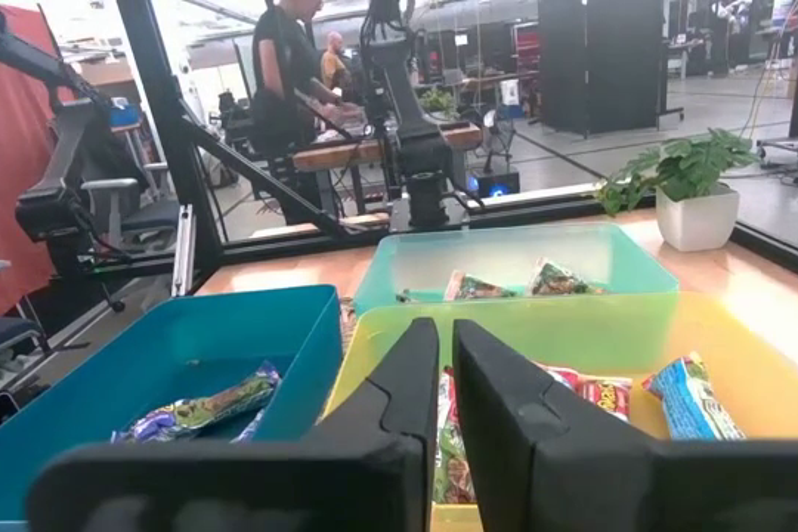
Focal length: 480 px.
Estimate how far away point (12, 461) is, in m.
0.302
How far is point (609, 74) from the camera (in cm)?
409.4
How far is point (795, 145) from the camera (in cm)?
305.3
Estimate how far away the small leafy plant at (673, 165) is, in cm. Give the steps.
Real size ≈ 6.6 cm
Opposite edges: (666, 142), (683, 198)
Size in the image = √((683 − 666)² + (198 − 142)²) = 59 px
Depth = focal length × real size ÷ size in the image = 480 × 6.6 ÷ 59 = 53.7 cm
